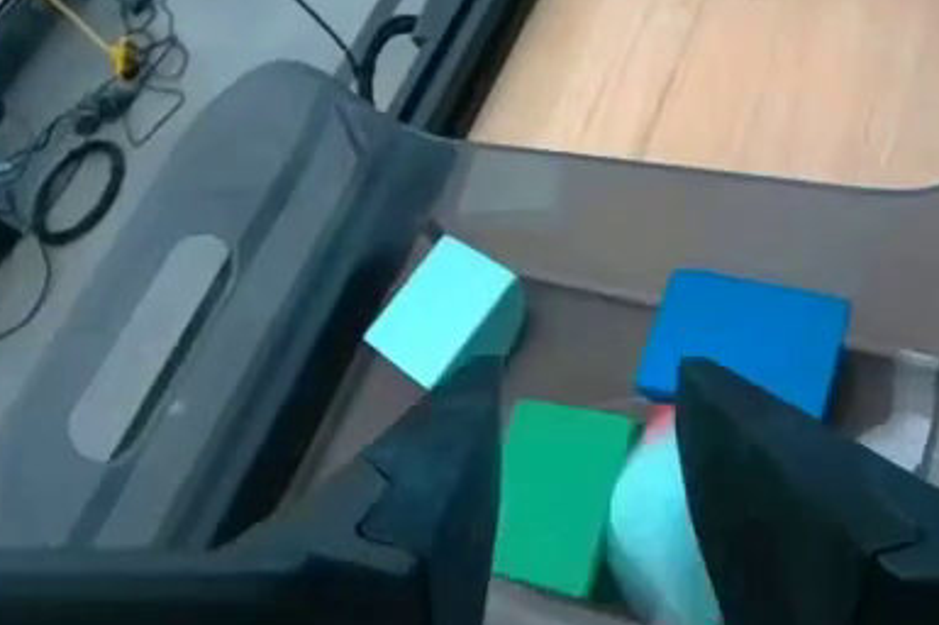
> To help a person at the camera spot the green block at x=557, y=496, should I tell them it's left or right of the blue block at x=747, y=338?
left
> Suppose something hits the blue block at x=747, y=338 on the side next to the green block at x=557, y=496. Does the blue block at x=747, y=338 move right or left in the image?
right
